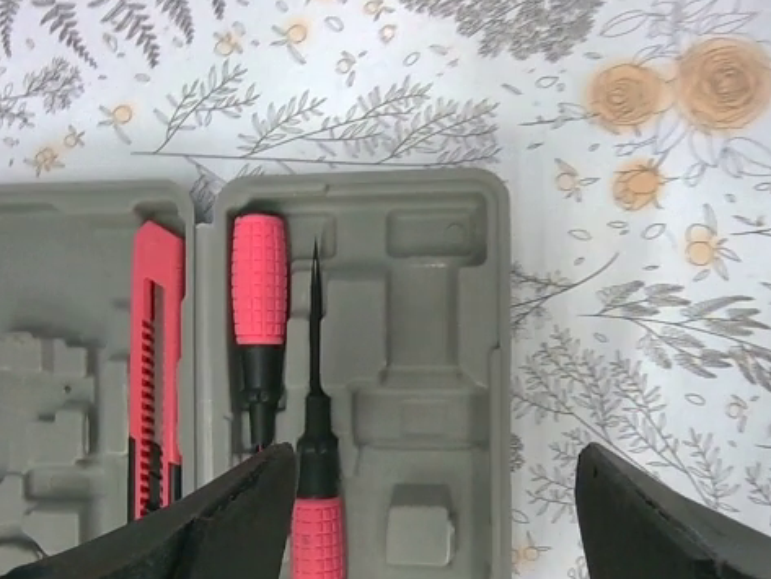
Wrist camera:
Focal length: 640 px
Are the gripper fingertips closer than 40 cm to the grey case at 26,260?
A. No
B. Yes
B
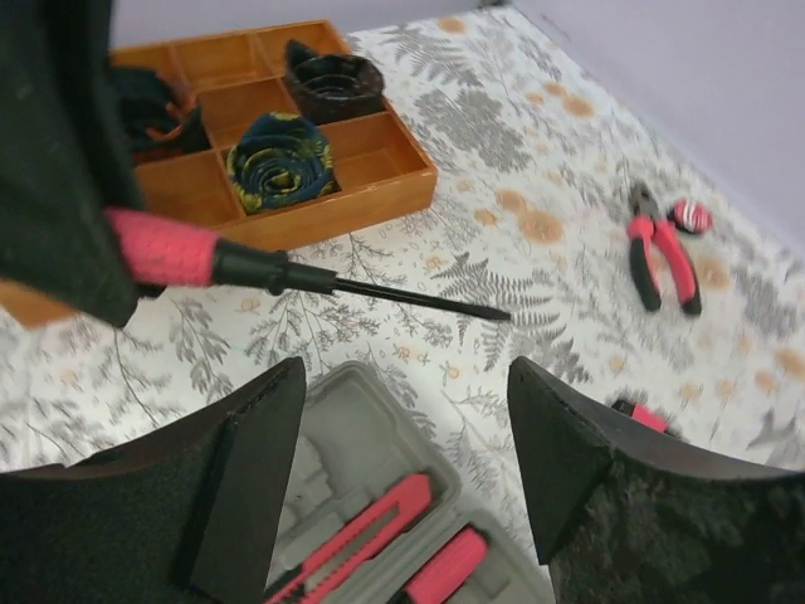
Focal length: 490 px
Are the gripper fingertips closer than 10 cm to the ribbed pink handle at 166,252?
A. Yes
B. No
A
